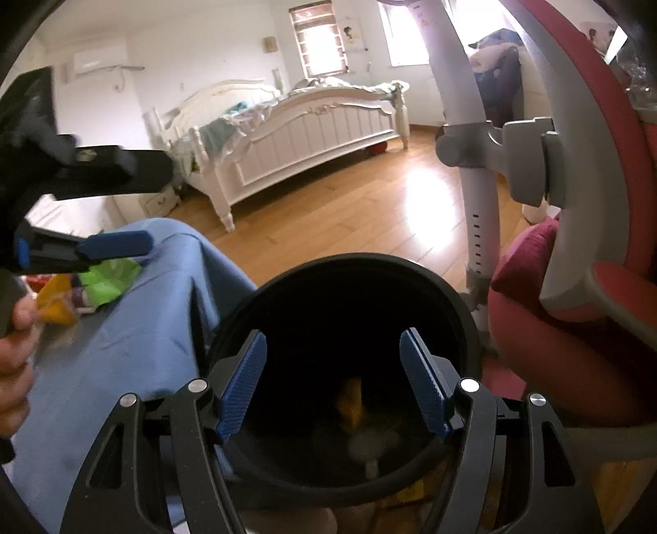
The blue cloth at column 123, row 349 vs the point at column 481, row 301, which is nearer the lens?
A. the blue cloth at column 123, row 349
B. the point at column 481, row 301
A
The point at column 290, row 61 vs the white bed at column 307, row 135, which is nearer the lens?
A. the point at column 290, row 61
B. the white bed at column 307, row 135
B
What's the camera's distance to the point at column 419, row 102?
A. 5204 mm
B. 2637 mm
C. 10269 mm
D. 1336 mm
B
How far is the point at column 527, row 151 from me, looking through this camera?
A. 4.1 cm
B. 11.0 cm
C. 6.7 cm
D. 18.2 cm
D
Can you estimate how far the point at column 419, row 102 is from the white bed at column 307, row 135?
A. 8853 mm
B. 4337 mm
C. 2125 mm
C
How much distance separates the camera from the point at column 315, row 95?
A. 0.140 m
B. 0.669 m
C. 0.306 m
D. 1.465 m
D
